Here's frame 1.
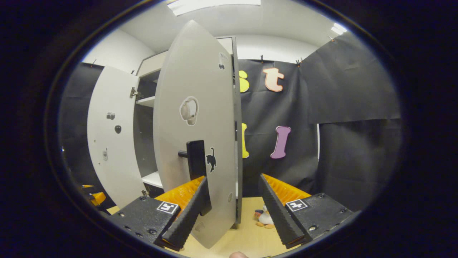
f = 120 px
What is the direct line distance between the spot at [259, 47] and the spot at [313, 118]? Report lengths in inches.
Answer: That's roughly 42.4 inches.
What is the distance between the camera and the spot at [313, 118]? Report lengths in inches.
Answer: Somewhere near 29.9 inches.
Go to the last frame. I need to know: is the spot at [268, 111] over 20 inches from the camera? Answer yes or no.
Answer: yes
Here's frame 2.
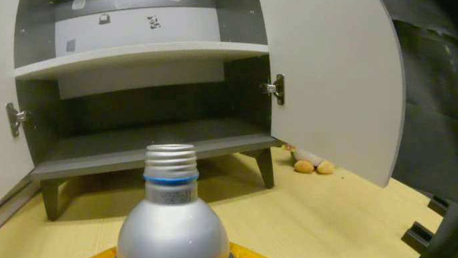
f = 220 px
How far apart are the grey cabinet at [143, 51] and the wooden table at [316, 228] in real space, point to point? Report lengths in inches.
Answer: The distance is about 17.0 inches.
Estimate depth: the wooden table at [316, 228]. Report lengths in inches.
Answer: Close to 12.3 inches.
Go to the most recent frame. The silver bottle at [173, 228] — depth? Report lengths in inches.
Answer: Estimated at 2.9 inches.
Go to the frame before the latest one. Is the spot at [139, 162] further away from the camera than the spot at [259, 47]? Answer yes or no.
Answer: no
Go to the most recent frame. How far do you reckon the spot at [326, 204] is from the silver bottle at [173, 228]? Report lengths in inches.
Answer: They're about 15.9 inches apart.
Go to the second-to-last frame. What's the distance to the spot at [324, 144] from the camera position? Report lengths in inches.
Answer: About 24.9 inches.
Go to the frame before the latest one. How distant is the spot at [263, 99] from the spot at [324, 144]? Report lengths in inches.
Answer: Roughly 26.2 inches.
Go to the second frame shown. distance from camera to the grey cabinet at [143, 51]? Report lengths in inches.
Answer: Maybe 11.2 inches.
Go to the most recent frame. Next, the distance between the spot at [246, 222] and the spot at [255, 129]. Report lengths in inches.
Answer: It comes to 8.5 inches.
